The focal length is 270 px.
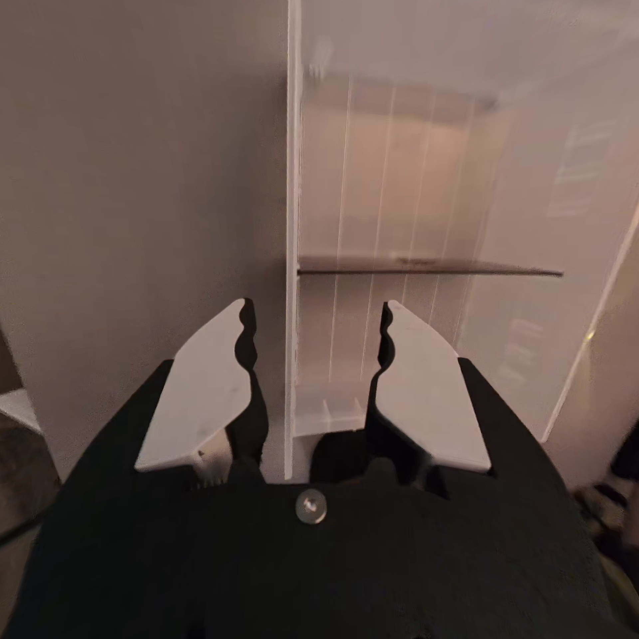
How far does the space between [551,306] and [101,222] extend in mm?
342

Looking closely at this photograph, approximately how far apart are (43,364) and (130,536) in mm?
258

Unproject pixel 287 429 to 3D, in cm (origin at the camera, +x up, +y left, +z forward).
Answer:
(-7.7, 2.3, 18.8)

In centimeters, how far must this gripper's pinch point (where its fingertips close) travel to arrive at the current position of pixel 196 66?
17.9

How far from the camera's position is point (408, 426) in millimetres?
68

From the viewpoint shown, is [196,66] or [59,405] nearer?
[196,66]

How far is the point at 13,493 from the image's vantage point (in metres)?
1.01

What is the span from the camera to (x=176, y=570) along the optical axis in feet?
0.14

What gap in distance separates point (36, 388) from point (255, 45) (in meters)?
0.31

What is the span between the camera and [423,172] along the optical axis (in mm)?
226

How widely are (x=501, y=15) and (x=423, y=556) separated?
9.46 inches

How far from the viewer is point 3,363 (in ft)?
2.56

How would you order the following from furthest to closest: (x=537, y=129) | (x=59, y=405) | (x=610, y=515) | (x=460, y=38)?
1. (x=610, y=515)
2. (x=59, y=405)
3. (x=537, y=129)
4. (x=460, y=38)

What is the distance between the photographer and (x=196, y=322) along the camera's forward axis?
231 millimetres

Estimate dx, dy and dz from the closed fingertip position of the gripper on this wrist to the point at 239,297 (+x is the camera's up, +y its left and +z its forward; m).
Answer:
(0.010, 0.069, 0.088)

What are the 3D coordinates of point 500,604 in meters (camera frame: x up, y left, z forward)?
(-0.042, -0.026, 0.039)

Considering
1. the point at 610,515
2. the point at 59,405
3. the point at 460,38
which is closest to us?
the point at 460,38

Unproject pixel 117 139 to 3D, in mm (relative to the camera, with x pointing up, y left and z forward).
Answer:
(121, 136, 180)

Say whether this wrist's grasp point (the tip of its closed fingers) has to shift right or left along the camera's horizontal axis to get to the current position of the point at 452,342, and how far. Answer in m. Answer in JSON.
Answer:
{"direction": "right", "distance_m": 0.147}

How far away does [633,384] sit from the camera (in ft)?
1.26

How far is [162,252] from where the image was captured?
0.21 metres

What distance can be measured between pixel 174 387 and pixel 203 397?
11 millimetres

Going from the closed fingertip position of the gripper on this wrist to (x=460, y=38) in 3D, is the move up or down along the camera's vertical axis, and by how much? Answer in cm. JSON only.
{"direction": "up", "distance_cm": 15.9}

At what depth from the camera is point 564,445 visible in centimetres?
40.6

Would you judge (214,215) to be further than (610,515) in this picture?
No

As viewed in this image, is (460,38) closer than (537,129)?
Yes

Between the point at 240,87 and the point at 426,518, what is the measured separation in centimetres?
24.9
